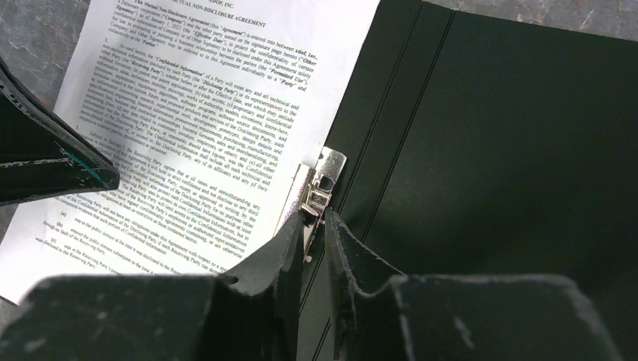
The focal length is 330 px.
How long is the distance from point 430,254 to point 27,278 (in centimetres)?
30.1

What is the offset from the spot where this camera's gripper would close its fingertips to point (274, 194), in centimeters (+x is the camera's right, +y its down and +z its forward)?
(-2.6, -0.8, 6.1)

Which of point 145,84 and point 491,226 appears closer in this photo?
point 491,226

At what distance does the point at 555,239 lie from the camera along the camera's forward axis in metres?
0.17

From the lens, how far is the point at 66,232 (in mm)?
245

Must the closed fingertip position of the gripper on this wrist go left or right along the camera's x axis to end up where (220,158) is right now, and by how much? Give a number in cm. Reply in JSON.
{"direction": "left", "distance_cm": 6.4}

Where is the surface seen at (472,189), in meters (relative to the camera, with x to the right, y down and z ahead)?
(0.089, 0.005, 0.184)

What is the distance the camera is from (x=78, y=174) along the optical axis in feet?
0.67

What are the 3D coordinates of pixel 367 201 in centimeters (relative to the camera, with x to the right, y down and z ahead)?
(3.0, 1.2, 19.8)

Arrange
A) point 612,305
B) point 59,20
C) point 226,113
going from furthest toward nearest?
1. point 59,20
2. point 226,113
3. point 612,305

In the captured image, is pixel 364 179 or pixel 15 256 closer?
pixel 364 179

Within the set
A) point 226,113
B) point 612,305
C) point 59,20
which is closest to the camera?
point 612,305

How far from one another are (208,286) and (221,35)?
22.7 cm

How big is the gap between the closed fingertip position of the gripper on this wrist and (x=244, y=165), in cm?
8.5

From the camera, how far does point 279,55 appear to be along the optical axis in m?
0.21

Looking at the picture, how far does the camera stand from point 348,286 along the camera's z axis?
2.70 inches

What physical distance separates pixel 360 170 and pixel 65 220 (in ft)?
0.74

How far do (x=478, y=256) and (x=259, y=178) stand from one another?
0.14m

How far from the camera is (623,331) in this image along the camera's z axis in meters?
0.16

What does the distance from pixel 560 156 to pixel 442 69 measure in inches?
3.11

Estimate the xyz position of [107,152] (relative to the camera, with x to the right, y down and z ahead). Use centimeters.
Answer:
(-15.5, -2.2, 23.9)

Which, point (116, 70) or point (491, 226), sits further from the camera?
point (116, 70)

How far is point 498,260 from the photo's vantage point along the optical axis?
0.18 metres

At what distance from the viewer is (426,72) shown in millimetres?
192

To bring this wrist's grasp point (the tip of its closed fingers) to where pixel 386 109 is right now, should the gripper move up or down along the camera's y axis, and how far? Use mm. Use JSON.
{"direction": "up", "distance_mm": 61}

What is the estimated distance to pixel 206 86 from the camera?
0.738 feet
